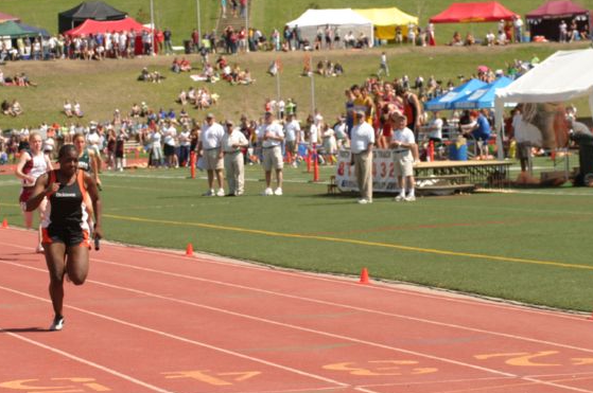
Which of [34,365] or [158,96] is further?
[158,96]

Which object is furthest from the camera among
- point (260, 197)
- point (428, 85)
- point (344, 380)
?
point (428, 85)

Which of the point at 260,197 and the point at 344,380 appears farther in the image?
the point at 260,197

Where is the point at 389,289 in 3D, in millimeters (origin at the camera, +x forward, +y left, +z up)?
(16719, -1078, -1078)

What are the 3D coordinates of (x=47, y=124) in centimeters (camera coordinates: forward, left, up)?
(6342, 1095, 317)

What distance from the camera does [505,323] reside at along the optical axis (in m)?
14.0

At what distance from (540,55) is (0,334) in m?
63.0

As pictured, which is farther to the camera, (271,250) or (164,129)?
(164,129)

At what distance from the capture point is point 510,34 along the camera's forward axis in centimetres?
7819

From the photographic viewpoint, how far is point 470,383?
10.9 m

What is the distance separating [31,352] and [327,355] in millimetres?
2611

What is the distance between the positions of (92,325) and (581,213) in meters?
12.9

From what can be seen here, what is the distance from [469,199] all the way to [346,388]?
18979 mm

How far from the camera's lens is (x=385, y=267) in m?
18.6

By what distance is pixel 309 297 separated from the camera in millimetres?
16211

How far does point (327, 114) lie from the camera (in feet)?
220

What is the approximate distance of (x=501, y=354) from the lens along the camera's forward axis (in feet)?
40.3

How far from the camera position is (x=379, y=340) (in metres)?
13.2

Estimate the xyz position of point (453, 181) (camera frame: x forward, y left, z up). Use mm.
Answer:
(31328, -3399, 322)

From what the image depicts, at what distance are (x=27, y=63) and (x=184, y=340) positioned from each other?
60.1 meters

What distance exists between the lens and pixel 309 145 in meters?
52.2

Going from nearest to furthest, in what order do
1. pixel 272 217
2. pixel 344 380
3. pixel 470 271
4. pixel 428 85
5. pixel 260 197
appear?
pixel 344 380 < pixel 470 271 < pixel 272 217 < pixel 260 197 < pixel 428 85

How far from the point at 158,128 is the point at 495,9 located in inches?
924
